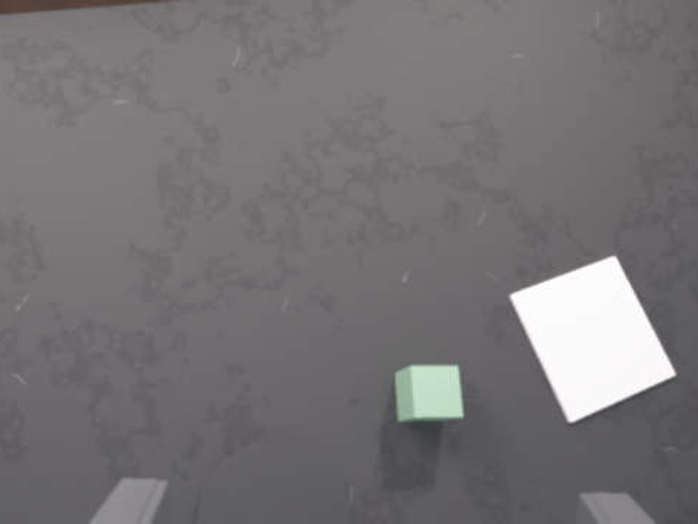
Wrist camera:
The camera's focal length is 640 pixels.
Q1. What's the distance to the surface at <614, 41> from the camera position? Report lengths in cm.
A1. It's 54.9 cm away.

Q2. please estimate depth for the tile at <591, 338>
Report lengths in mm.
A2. 452 mm, roughly.

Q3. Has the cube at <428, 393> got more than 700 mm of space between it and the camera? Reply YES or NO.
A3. NO

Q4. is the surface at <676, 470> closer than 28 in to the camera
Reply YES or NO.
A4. YES

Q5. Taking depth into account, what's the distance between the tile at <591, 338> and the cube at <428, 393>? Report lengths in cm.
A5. Close to 14.0 cm.

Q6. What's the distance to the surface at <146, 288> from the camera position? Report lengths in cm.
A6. Maybe 38.9 cm.

